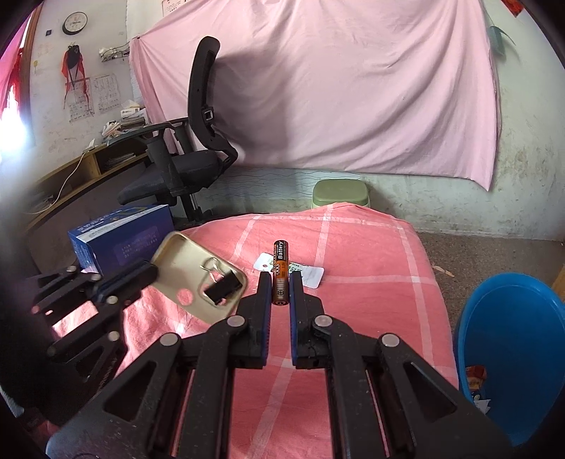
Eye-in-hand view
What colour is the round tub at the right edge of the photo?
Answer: Blue
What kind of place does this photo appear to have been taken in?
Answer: An indoor room
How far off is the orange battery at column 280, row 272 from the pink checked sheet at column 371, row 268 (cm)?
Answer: Approximately 12.9cm.
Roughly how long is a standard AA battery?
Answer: About 5 cm
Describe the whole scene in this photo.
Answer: A black gripper reaches over a surface covered with cloth, holding a slim object upright between its fingertips. A tray with a dark item in it and a box sit on the left, and a round tub stands on the right. Behind them are an office chair, a desk and a large cloth hanging against the wall.
